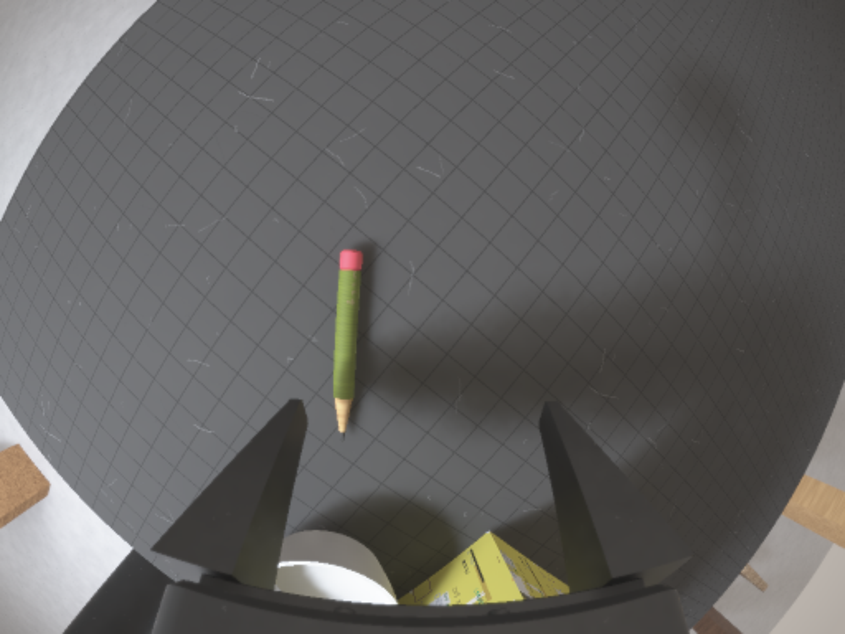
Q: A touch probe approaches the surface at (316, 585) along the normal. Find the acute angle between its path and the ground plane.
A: 90°
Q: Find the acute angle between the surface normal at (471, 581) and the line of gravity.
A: 90°
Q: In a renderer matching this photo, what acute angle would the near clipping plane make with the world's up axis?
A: 82°
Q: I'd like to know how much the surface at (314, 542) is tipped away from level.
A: 76°
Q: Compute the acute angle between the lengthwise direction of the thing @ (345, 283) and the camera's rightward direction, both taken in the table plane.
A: 86°
